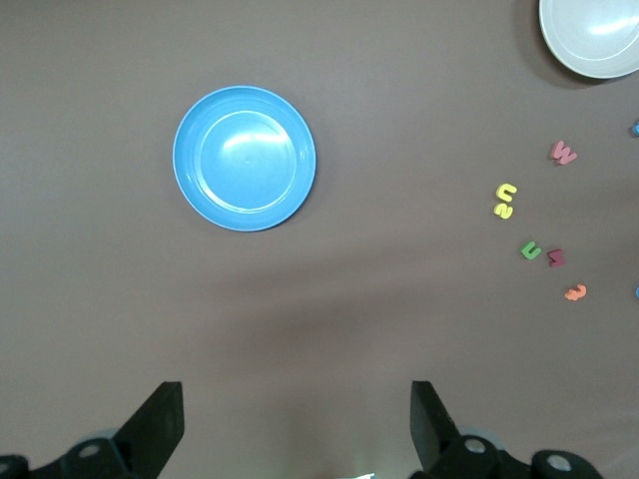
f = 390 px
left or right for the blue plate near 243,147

left

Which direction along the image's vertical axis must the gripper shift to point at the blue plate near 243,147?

up

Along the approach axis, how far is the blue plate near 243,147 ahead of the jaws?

39.8cm

